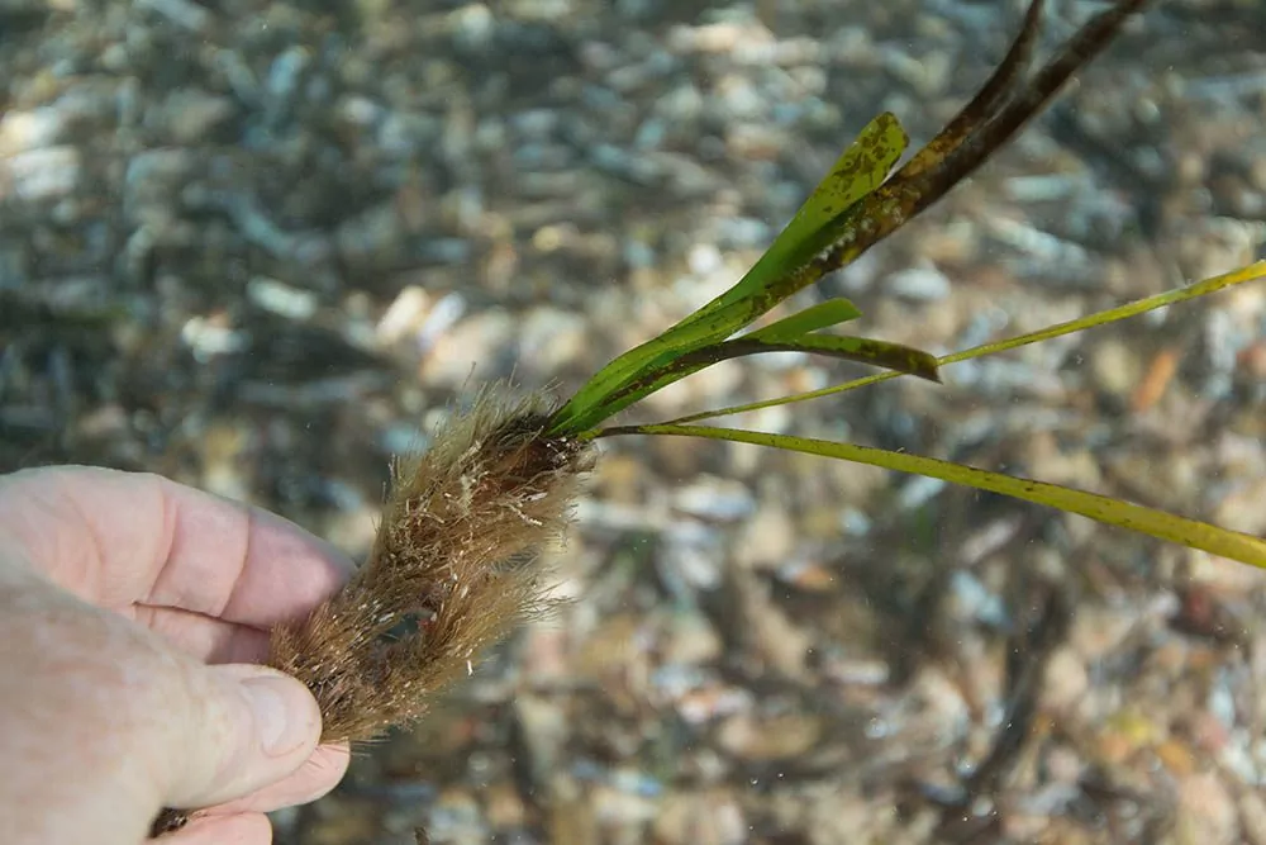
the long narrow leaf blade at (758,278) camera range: 0.215 metres
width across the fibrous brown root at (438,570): 0.030 metres
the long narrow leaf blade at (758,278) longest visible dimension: 0.067 metres
